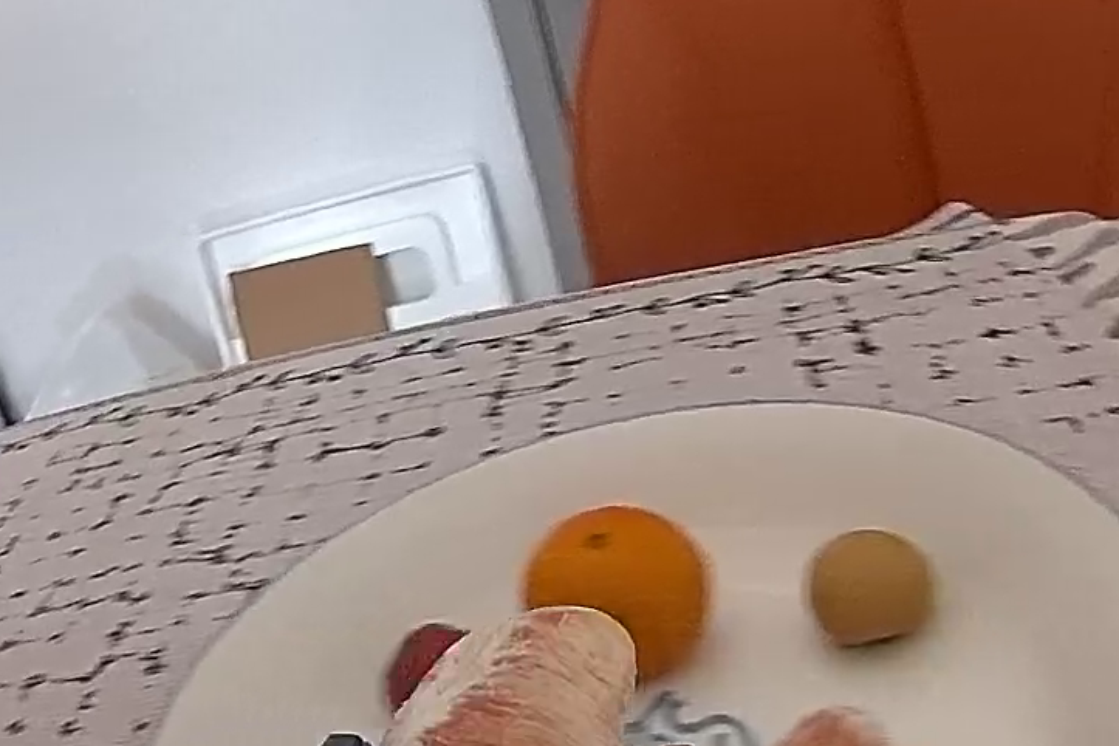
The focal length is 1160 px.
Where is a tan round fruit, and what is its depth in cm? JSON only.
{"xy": [867, 579], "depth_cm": 23.9}
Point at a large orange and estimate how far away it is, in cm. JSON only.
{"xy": [626, 565], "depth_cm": 24.8}
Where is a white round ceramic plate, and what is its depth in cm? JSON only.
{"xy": [1047, 698], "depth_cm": 20.2}
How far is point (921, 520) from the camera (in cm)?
25.1
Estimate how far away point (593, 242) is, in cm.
65.7
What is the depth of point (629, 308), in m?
0.469
